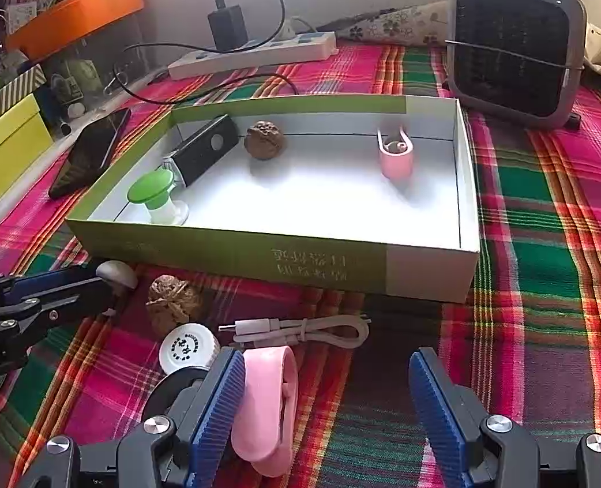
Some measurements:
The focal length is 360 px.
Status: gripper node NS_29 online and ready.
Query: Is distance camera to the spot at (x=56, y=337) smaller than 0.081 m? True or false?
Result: False.
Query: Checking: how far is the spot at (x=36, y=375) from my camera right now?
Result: About 0.162 m from the camera.
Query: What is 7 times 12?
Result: 7 times 12 is 84.
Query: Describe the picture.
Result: Robot grippers reach over a colourful plaid cloth with an open box holding a few small items, and more objects such as a walnut, a white cable and a pink item lie in front of it.
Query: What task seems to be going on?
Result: A robot seems to be sorting small items from the tablecloth into an open box.
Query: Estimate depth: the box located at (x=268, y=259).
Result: 0.164 m from the camera.
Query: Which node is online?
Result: Node NS_29.
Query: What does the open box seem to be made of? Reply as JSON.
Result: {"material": "cardboard"}
